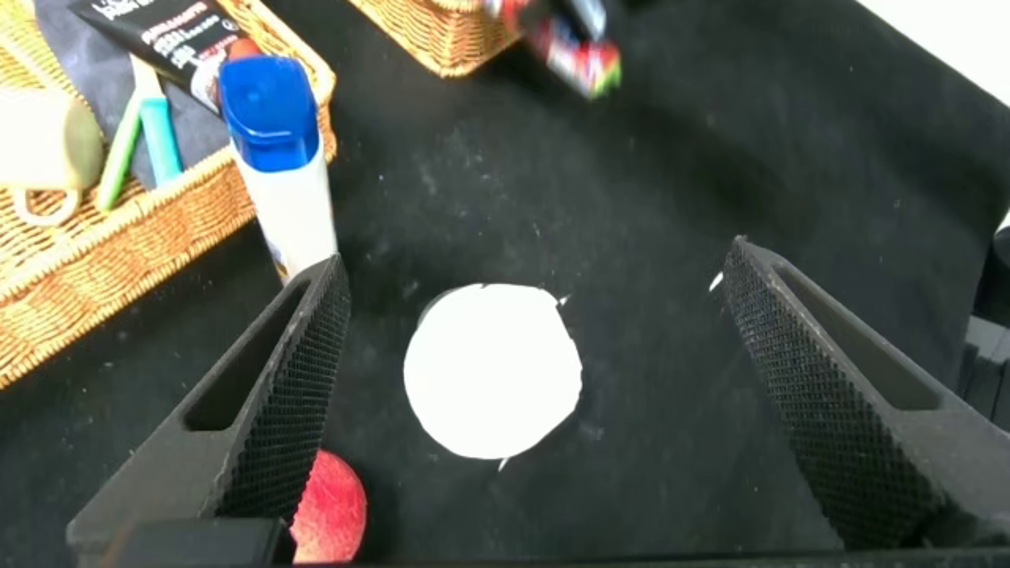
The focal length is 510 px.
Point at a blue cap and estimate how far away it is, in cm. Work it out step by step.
Location: (269, 103)
Edge pixels: (260, 55), (279, 168)
Span in the image = √((279 − 260)² + (168 − 55)²) = 115 px
Actual span ≈ 4.3 cm
Depth = focal length × actual span / span in the image = 510 × 4.3 / 115 = 19.1 cm
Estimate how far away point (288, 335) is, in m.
0.09
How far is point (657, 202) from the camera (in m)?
0.42
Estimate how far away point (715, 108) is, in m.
0.48
